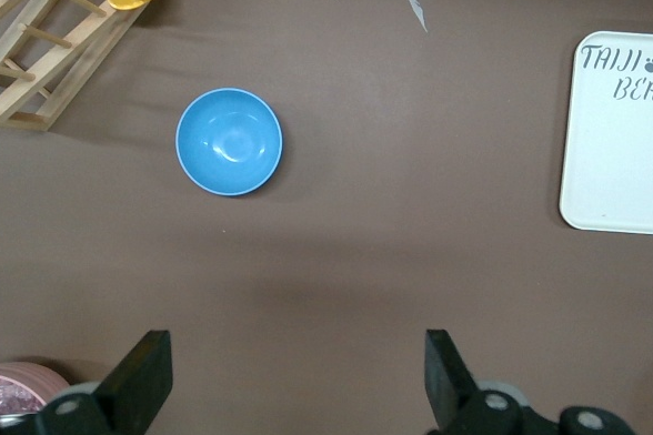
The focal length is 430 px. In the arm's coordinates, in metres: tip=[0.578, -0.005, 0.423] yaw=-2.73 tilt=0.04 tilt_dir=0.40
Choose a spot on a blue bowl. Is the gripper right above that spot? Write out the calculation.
Blue bowl: at (228, 139)
Going straight down, the gripper lands at: (331, 194)
Error right in the image ≈ -0.136 m
Error up in the image ≈ 0.079 m
Image right, in the arm's axes = (cos(yaw), sin(yaw)) = (cos(-2.73), sin(-2.73)) = (-0.916, -0.400)
Image up, in the arm's axes = (-sin(yaw), cos(yaw)) = (0.400, -0.916)
Move = error right × image right + error up × image up = -0.136 × (-0.916, -0.400) + 0.079 × (0.400, -0.916) = (0.156, -0.018) m
Goal = tip + move = (0.578, -0.005) + (0.156, -0.018) = (0.734, -0.023) m
Length of the move = √(0.156² + (-0.018)²) = 0.157 m
Lined up (within 0.02 m)? 0.157 ≥ 0.02, so no
